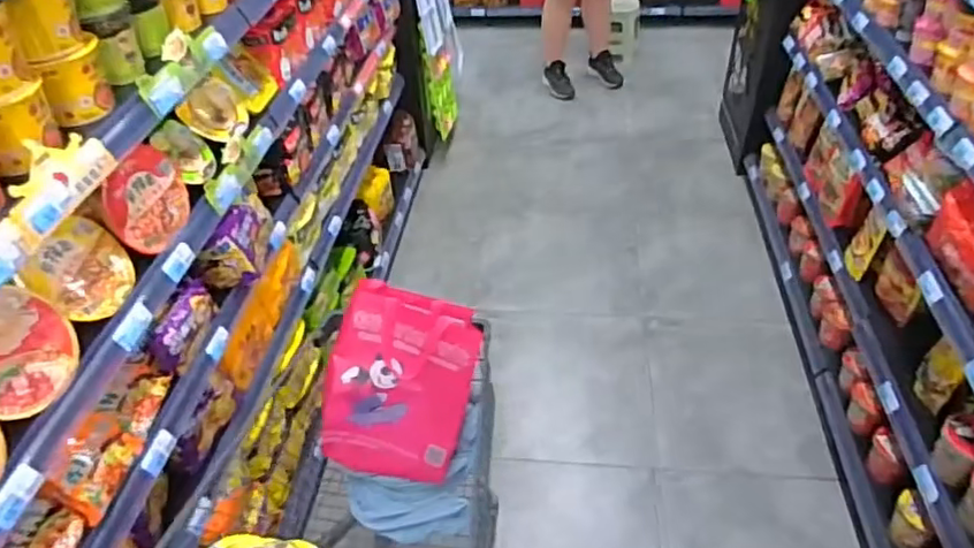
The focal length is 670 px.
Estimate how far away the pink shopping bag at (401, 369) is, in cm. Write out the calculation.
Endpoints: (419, 293), (369, 475)
True span ≈ 36.1 cm
Span in the image = √((419 − 369)² + (475 − 293)²) = 189 px
Distance = focal length × true span ÷ span in the image = 670 × 36.1 ÷ 189 = 128.0 cm
